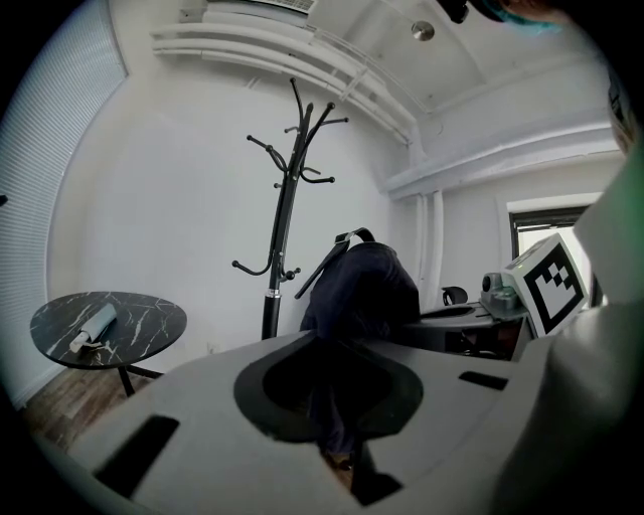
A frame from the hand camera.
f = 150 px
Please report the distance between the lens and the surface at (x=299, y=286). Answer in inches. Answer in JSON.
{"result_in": 44.7}
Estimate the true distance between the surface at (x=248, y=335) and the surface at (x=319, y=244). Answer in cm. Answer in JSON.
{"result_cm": 87.2}
